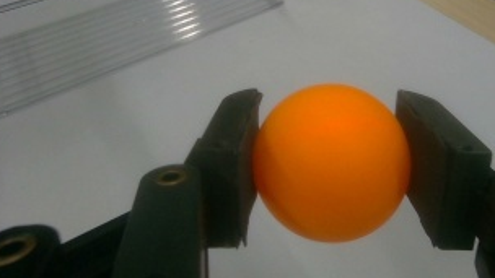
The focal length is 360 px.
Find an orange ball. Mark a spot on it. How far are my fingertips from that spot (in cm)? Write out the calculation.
Where the fingertips would meet: at (322, 113), depth ≈ 11.2 cm
Orange ball: at (331, 148), depth ≈ 7.0 cm
Ahead = object depth - fingertip depth = 7.0 - 11.2 = -4.2 cm
Right of the fingertips ≈ -0.1 cm
Down from the fingertips ≈ 0.5 cm
Distance = sqrt(ahead^2 + right^2 + down^2) = sqrt((-4.2)^2 + (-0.1)^2 + 0.5^2) = 4.2 cm
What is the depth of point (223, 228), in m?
0.071
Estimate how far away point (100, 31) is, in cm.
30.0
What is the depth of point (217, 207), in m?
0.071
